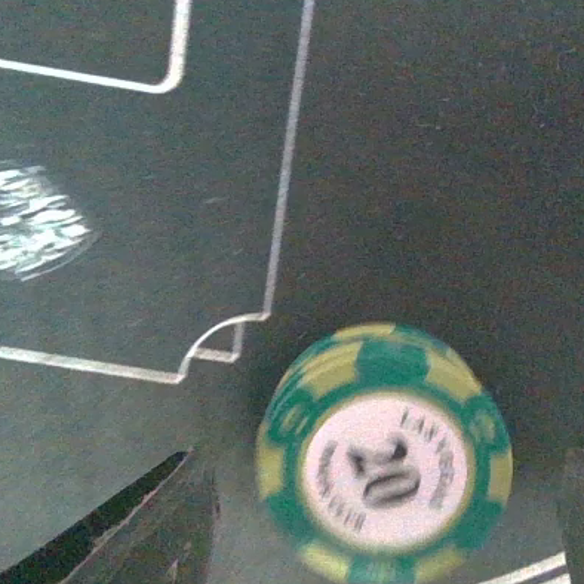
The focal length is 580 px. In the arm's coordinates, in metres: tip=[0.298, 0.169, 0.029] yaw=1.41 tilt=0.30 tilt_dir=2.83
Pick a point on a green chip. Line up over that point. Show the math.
Green chip: pixel (386, 461)
Where the gripper would land: (388, 480)
Offset right in the picture ≈ -0.001 m
Offset up in the picture ≈ 0.006 m
Picture right, in the arm's axes = (cos(yaw), sin(yaw)) = (cos(1.41), sin(1.41)) = (0.160, 0.987)
Picture up, in the arm's axes = (-sin(yaw), cos(yaw)) = (-0.987, 0.160)
Move = offset right · picture right + offset up · picture up = -0.001 · (0.160, 0.987) + 0.006 · (-0.987, 0.160) = (-0.006, 0.000) m
Goal = tip + move = (0.298, 0.169) + (-0.006, 0.000) = (0.292, 0.169) m
Length of the move = √((-0.006)² + 0.000²) = 0.006 m
Lined up already (within 0.02 m)? 0.006 < 0.02, so yes
